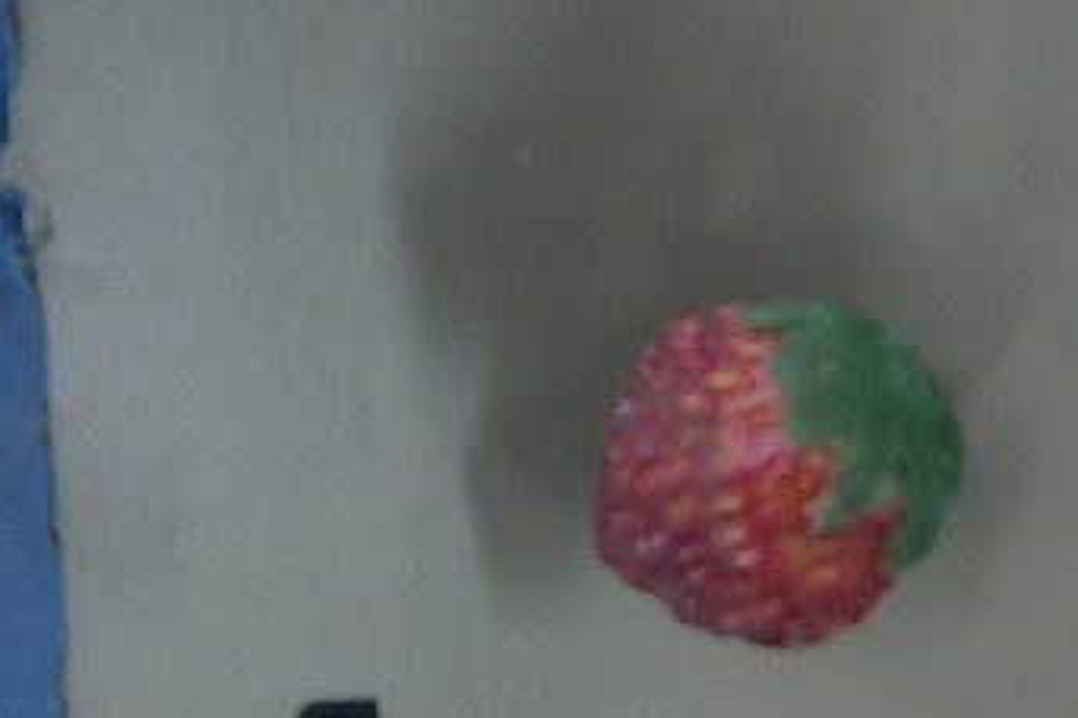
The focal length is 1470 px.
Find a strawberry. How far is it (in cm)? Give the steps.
Pixel: (785, 460)
Edge pixels: (705, 624), (849, 311)
Apparent size = sqrt((849 - 705)^2 + (624 - 311)^2) = 345 px
Real size ≈ 3.1 cm
Distance from the camera = focal length * real size / apparent size = 1470 * 3.1 / 345 = 13.2 cm
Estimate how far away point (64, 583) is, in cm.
16.0
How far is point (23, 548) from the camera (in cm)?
15.8
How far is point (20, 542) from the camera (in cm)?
15.8
